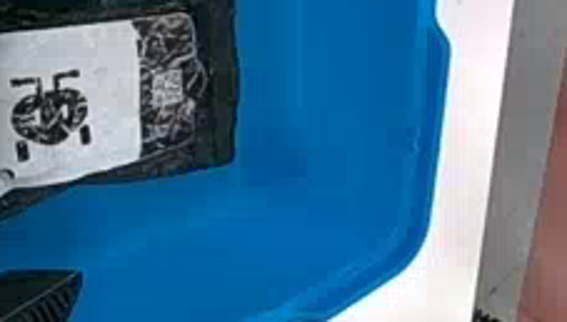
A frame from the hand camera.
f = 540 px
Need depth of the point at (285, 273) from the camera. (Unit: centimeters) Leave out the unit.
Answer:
25.8
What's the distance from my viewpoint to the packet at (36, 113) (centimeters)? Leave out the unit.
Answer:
17.6
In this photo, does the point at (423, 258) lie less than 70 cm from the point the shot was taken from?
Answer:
Yes.
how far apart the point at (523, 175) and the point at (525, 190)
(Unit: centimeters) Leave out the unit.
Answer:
10.0
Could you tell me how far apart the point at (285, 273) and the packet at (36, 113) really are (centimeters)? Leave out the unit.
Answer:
13.5
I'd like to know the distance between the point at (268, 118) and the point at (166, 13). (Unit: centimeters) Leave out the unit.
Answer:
10.1
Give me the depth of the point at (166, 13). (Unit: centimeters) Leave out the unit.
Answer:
20.0
